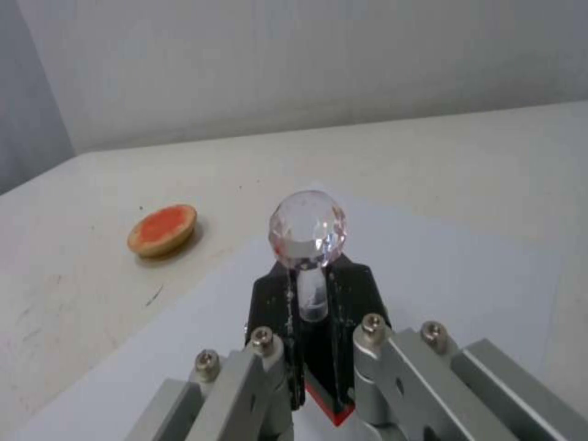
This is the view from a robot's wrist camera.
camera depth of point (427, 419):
6 centimeters
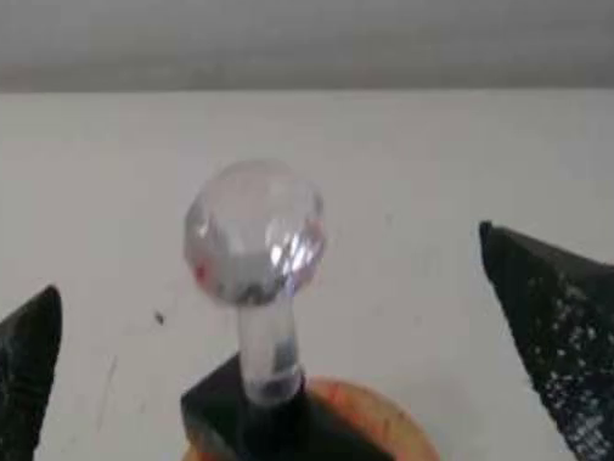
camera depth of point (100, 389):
21 centimeters
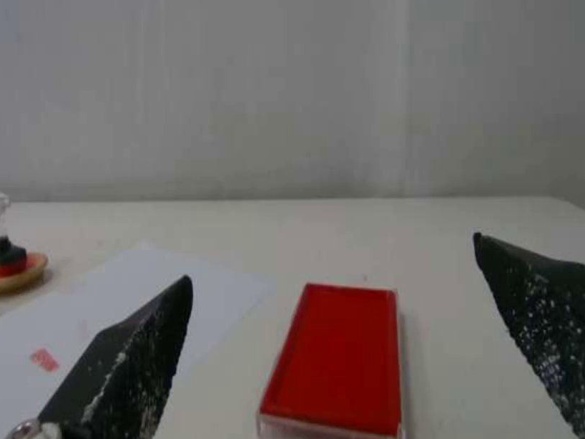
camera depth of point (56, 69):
62 centimeters
